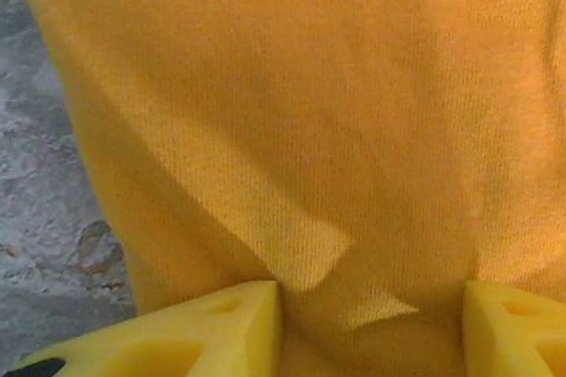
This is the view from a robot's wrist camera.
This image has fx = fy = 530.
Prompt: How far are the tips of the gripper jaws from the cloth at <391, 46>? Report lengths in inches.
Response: 1.9 in

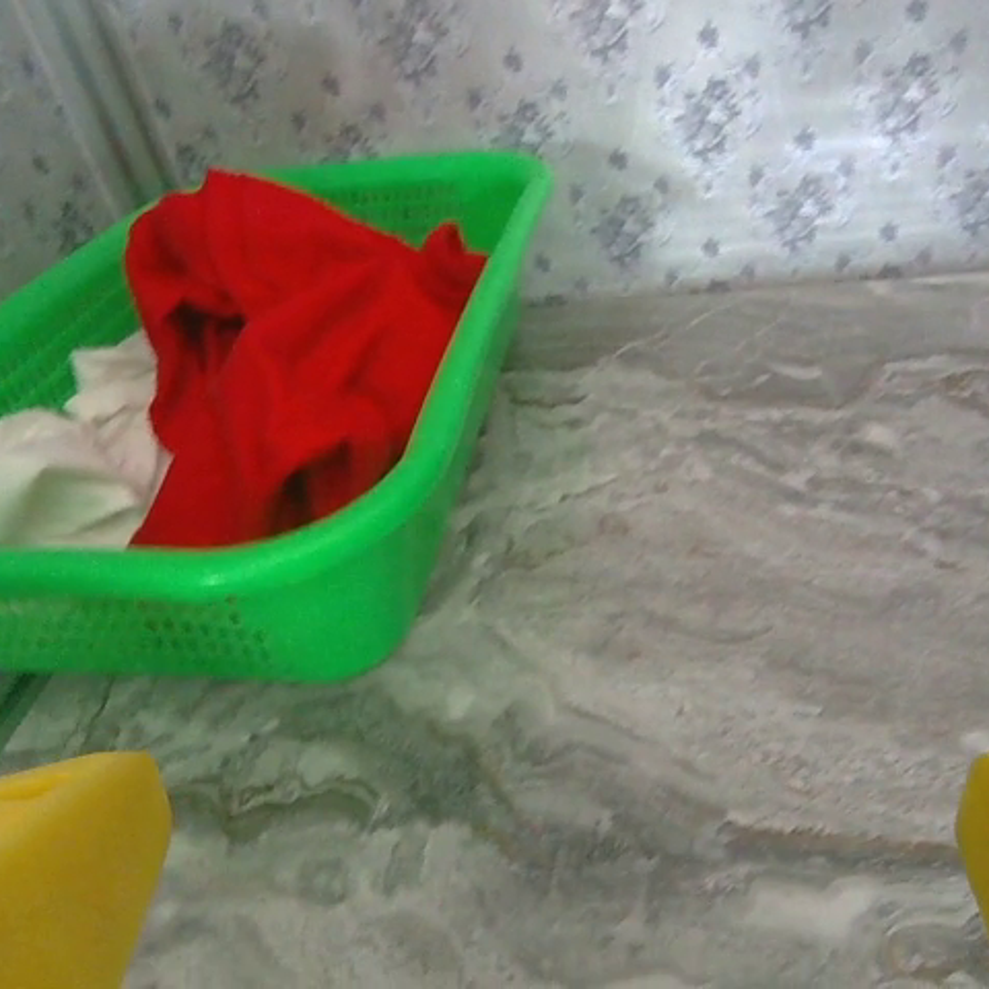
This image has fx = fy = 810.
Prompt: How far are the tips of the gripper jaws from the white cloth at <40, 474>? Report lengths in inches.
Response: 12.1 in

